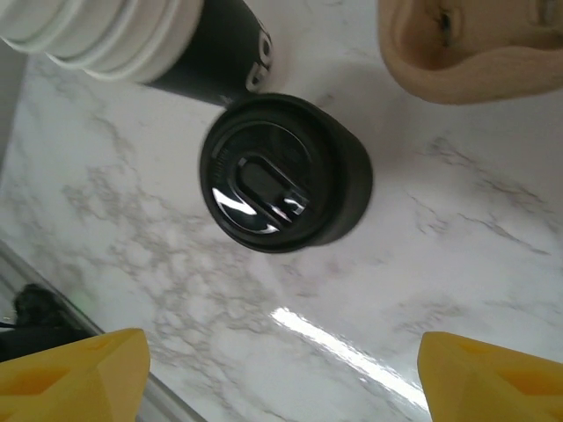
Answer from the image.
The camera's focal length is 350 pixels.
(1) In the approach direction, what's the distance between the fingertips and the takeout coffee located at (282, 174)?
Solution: 9.8 cm
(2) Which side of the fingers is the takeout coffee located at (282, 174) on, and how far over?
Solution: left 0.1 cm
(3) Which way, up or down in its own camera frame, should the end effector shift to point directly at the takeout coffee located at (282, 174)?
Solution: up
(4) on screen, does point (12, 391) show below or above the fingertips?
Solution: below
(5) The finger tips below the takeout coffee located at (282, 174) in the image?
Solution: yes
